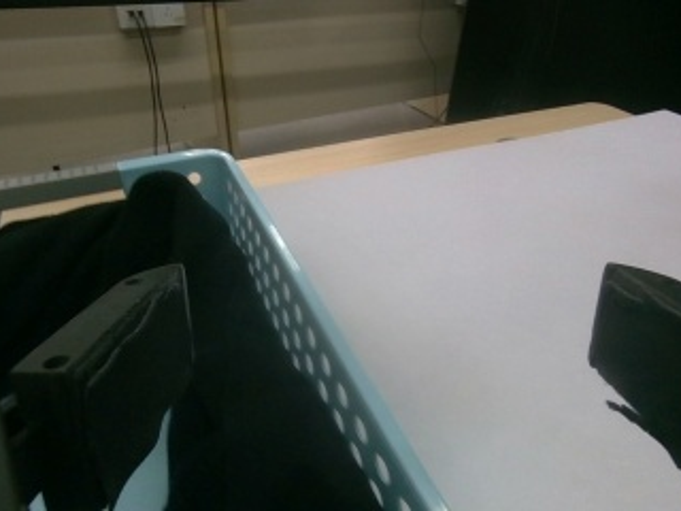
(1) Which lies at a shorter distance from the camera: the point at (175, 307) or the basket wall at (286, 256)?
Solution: the point at (175, 307)
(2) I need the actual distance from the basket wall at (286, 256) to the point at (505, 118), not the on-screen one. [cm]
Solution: 53.8cm
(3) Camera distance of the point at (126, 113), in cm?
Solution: 133.5cm
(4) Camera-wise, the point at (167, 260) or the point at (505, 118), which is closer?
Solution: the point at (167, 260)
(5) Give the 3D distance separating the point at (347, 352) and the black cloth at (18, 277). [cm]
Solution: 17.2cm
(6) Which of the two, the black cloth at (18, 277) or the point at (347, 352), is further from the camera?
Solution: the black cloth at (18, 277)
